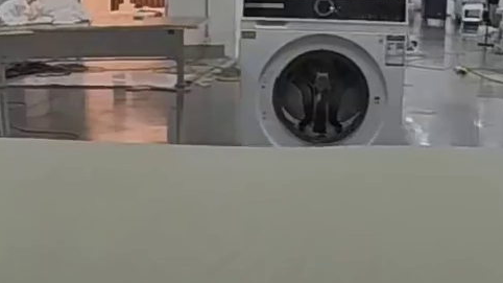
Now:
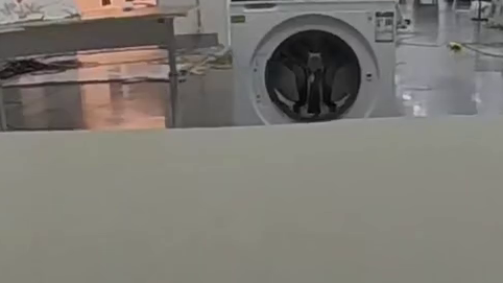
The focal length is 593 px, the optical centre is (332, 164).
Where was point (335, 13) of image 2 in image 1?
[346, 33]
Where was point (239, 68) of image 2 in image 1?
[247, 84]
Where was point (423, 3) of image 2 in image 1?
[430, 26]
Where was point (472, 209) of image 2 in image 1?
[485, 248]
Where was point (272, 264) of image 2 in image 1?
out of view
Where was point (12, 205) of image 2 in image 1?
[16, 217]
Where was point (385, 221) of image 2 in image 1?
[398, 257]
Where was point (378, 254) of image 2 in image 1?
out of view
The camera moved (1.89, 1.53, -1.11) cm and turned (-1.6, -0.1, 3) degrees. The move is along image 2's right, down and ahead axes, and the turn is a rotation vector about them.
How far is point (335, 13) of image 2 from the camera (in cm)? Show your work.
Same point in image 1: (346, 33)
Lens distortion: small
With the camera's turn undone = (346, 33) rotated by (1.6, 0.1, -3) degrees = (340, 15)
Parallax in x = 340 - 335 = 5 px, too small to triangulate
Depth by eye ≈ 200.0 cm
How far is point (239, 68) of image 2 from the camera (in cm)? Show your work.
Same point in image 1: (247, 84)
Lens distortion: small
With the camera's turn undone = (247, 84) rotated by (1.6, 0.1, -3) degrees = (243, 72)
Parallax in x = 243 - 239 = 4 px, too small to triangulate
Depth by eye ≈ 206.5 cm
